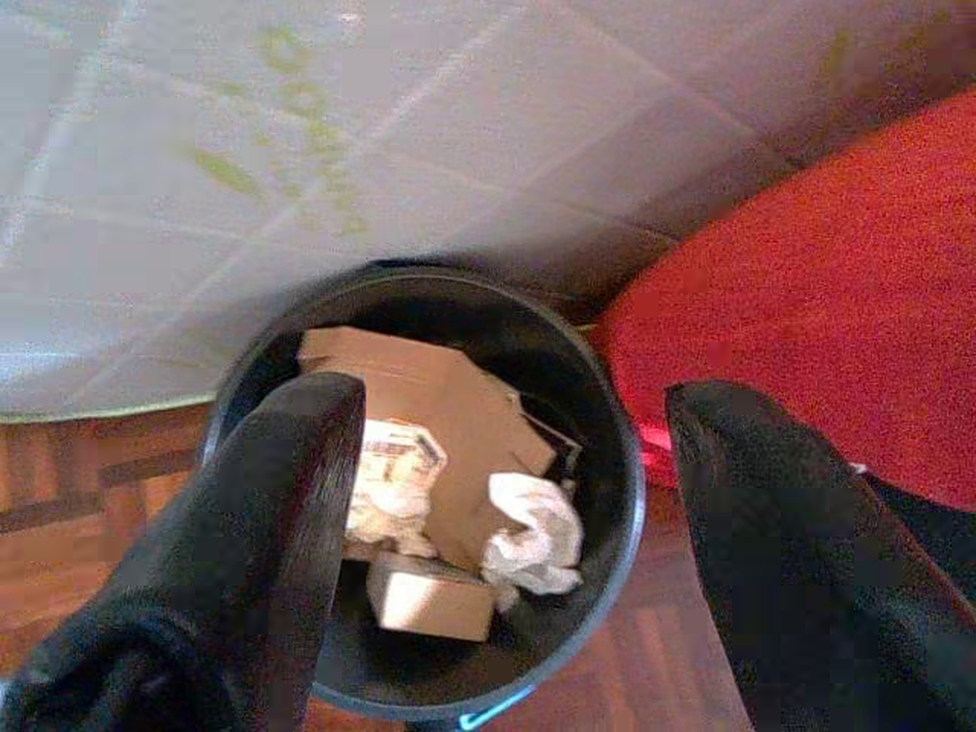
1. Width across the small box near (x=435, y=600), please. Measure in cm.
Around 5.9 cm, I'd say.
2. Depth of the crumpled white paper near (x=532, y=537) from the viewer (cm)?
That's 45.0 cm.
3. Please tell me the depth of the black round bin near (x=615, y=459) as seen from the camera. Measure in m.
The depth is 0.432 m.
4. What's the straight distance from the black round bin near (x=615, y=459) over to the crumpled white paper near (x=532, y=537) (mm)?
84 mm or so.
